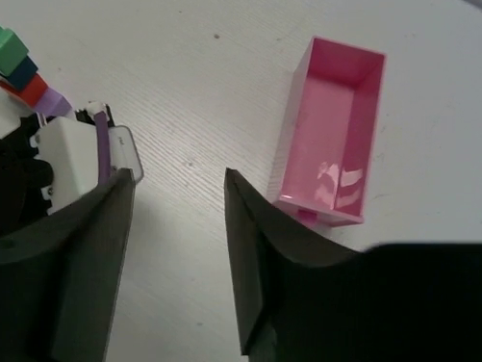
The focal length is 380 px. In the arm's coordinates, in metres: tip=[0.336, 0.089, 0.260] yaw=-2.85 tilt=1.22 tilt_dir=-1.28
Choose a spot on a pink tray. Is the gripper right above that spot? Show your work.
Pink tray: at (334, 131)
Going straight down, the gripper lands at: (188, 232)
Offset right in the image ≈ 0.159 m
Offset up in the image ≈ 0.109 m
Image right, in the arm's axes = (cos(yaw), sin(yaw)) = (cos(-2.85), sin(-2.85)) = (-0.958, -0.287)
Image up, in the arm's axes = (-sin(yaw), cos(yaw)) = (0.287, -0.958)
Move = offset right · image right + offset up · image up = 0.159 · (-0.958, -0.287) + 0.109 · (0.287, -0.958) = (-0.121, -0.150) m
New position = tip + move = (0.336, 0.089) + (-0.121, -0.150) = (0.215, -0.061) m
Distance to move = √((-0.121)² + (-0.150)²) = 0.193 m
Lined up (within 0.02 m)? 0.193 ≥ 0.02, so no
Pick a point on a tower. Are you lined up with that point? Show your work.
Tower: at (7, 64)
Going straight down, the gripper lands at: (188, 232)
Offset right in the image ≈ -0.151 m
Offset up in the image ≈ 0.124 m
Image right, in the arm's axes = (cos(yaw), sin(yaw)) = (cos(-2.85), sin(-2.85)) = (-0.958, -0.287)
Image up, in the arm's axes = (-sin(yaw), cos(yaw)) = (0.287, -0.958)
Move = offset right · image right + offset up · image up = -0.151 · (-0.958, -0.287) + 0.124 · (0.287, -0.958) = (0.180, -0.075) m
New position = tip + move = (0.336, 0.089) + (0.180, -0.075) = (0.516, 0.014) m
Distance to move = √(0.180² + (-0.075)²) = 0.195 m
Lined up (within 0.02 m)? 0.195 ≥ 0.02, so no
